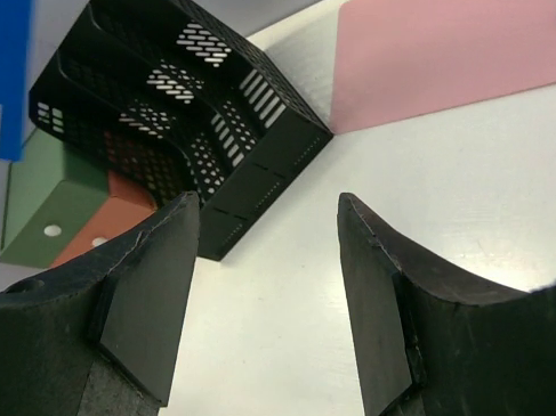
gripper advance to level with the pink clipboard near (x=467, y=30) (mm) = 348
